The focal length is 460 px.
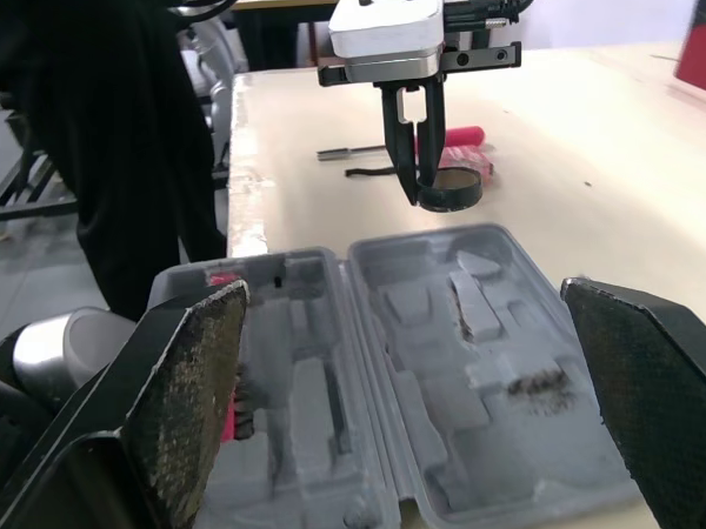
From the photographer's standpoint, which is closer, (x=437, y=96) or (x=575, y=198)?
(x=437, y=96)

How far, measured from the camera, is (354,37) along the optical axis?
0.175 m

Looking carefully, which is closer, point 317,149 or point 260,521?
point 260,521

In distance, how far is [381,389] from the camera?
23.2cm

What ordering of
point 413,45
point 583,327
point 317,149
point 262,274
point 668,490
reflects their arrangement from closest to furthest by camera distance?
point 668,490
point 583,327
point 413,45
point 262,274
point 317,149

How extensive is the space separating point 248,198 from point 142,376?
15.18 inches

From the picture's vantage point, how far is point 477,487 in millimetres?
198

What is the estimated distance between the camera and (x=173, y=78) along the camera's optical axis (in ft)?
2.794

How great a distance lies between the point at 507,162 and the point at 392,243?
20.7 centimetres

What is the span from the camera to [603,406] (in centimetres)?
8.5

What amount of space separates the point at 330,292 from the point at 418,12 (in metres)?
0.173

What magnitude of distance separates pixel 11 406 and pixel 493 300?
0.327 metres

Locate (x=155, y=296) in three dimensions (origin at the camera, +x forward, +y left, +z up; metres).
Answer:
(0.299, 0.127, -0.021)

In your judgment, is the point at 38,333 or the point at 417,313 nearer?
the point at 417,313

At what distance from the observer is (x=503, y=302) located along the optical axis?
0.947ft

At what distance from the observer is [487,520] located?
184 mm

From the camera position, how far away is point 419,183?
0.271 m

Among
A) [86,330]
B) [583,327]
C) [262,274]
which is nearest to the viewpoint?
[583,327]

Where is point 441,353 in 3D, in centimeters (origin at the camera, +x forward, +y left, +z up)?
(26.0, -5.1, -5.0)

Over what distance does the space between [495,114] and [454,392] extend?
42.3 centimetres

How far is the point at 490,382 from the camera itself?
0.241 m

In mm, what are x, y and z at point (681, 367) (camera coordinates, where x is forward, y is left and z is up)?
(63, -46, -15)
